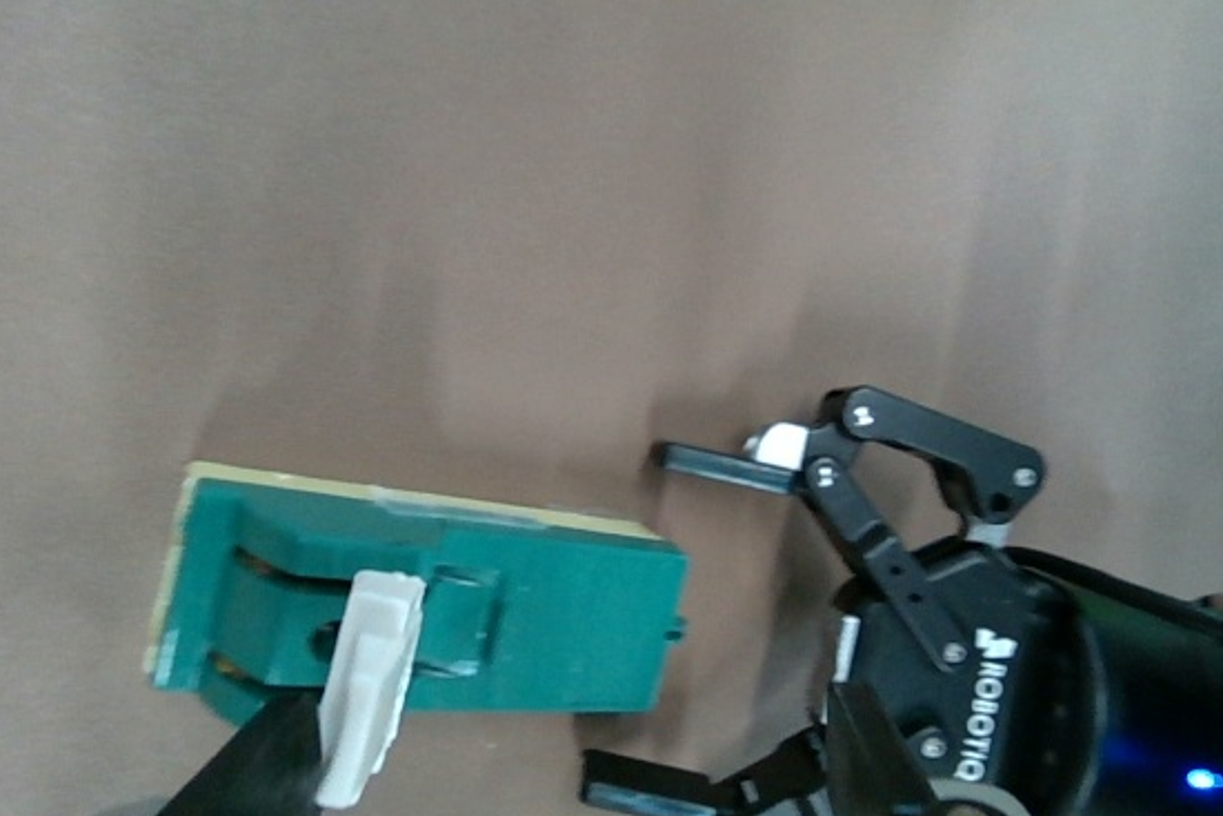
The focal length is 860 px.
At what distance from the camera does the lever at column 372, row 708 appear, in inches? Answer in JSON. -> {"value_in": 5.6}
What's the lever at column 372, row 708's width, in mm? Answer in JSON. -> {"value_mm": 13}
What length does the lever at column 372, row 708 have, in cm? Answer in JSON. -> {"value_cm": 3.9}
